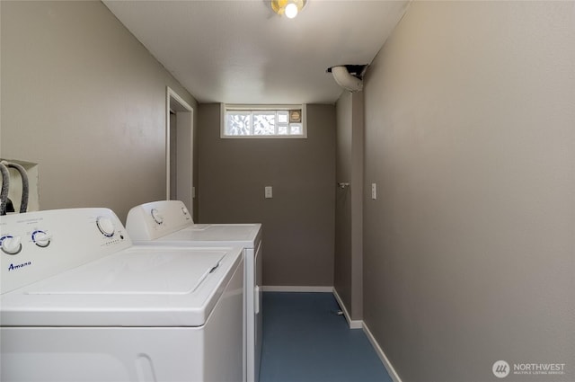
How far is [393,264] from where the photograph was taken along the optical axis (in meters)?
1.68

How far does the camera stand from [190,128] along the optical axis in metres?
2.85

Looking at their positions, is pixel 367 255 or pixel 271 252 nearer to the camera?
pixel 367 255

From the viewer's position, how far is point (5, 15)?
91 centimetres

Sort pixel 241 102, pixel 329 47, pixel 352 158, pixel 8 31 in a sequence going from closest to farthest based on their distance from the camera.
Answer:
pixel 8 31 → pixel 329 47 → pixel 352 158 → pixel 241 102

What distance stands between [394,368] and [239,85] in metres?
2.49

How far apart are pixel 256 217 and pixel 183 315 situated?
264 cm

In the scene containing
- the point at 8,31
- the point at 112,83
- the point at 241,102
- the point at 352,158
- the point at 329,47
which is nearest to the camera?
the point at 8,31

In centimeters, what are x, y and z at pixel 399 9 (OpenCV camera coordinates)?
(60, -97, 147)

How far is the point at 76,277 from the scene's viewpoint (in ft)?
2.57

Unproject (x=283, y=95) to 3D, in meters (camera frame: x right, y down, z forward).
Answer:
(-0.04, -0.99, 2.87)

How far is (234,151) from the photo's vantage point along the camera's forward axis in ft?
10.5

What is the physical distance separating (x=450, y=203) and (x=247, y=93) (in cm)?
225

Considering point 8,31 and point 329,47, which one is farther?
point 329,47

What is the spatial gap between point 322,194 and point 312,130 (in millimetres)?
751

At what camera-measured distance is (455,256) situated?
1072mm

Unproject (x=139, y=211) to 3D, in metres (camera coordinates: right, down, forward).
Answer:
(-0.74, 0.10, 1.38)

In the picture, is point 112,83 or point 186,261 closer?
point 186,261

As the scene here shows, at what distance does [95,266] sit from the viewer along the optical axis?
0.89 meters

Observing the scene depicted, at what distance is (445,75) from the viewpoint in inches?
44.9

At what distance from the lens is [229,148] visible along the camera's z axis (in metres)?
3.21

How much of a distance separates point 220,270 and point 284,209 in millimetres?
2385

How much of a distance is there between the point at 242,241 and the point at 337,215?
197 cm
